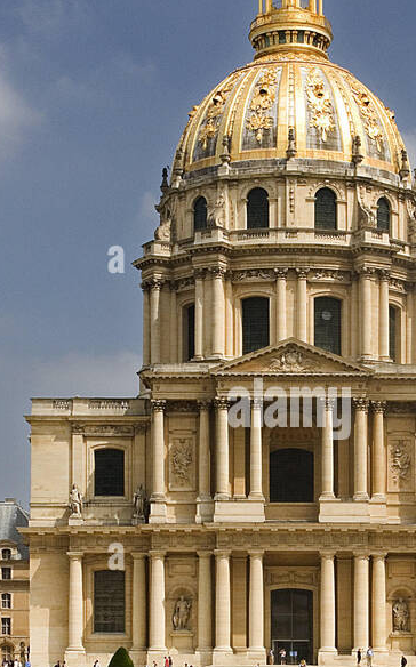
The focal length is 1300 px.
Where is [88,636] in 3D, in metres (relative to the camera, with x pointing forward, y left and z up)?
(74.01, 6.92, -17.50)

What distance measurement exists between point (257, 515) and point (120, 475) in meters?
10.1

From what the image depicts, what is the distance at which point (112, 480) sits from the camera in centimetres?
7789

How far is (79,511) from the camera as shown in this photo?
76.0 m

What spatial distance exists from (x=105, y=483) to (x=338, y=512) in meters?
14.8

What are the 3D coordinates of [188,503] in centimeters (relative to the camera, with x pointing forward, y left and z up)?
(7436, 117, -979)

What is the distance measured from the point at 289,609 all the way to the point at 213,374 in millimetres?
14186

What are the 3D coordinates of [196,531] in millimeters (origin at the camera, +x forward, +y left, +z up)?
(72123, 693, -11117)

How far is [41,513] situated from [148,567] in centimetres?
758

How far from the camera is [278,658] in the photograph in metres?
70.7

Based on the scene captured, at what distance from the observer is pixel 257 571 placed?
70.8 meters

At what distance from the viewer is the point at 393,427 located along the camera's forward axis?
75108 mm

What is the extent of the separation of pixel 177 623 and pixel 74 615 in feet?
19.6

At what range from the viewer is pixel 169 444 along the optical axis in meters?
75.5

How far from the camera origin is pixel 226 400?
7350 centimetres

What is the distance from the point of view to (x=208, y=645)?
7095 cm

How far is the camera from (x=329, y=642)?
6945 cm

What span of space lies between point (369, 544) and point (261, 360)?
1208 cm
